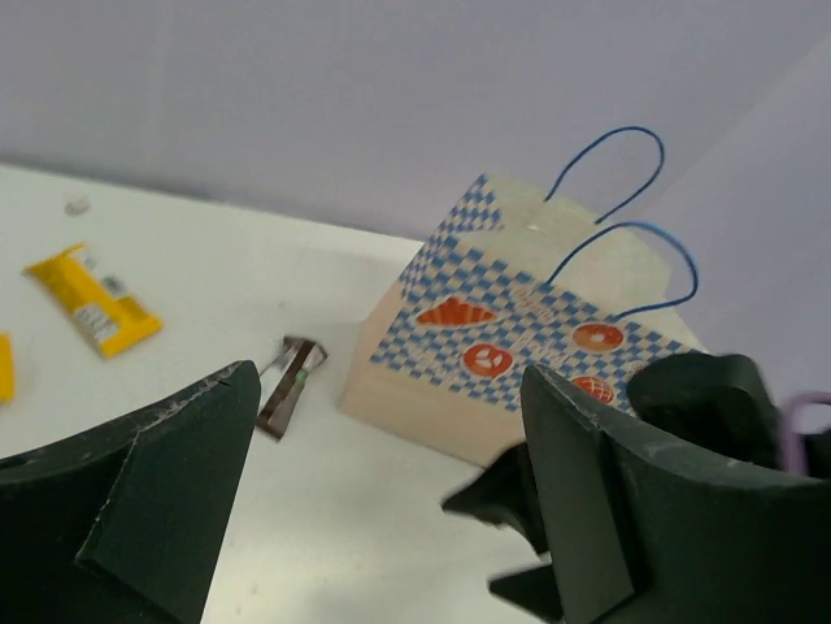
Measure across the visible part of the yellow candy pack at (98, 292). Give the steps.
Physical size ≈ 6.1 cm
Edge pixels: (72, 317), (116, 277)
Size in pixels = √((116 - 72)² + (317 - 277)²) = 59 px
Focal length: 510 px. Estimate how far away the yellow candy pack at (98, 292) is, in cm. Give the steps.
Depth = focal length · physical size / size in pixels = 510 · 6.1 / 59 = 52.7 cm
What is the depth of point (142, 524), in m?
0.087
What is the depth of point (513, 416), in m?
0.567
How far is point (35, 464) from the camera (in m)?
0.074
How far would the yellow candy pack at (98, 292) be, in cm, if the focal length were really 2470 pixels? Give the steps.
Depth = focal length · physical size / size in pixels = 2470 · 6.1 / 59 = 255.4 cm
